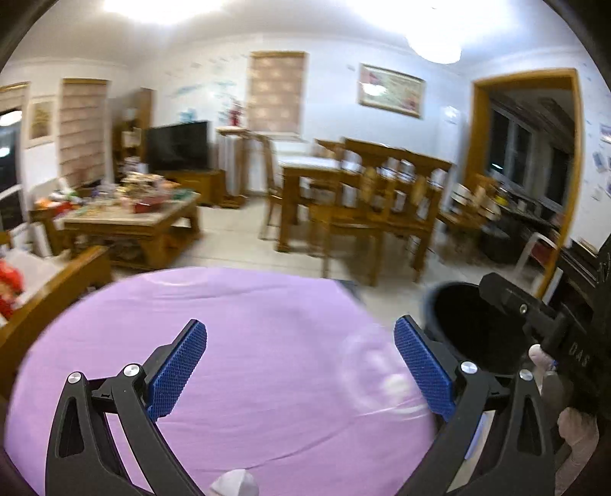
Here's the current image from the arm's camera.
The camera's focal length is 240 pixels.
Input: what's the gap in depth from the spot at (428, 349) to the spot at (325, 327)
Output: 24 centimetres
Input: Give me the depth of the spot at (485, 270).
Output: 214 centimetres
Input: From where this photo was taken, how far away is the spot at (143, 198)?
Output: 162 centimetres
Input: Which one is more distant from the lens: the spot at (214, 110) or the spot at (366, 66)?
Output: The spot at (214, 110)
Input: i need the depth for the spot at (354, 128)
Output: 304 centimetres
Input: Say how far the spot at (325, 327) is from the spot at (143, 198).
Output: 196 centimetres
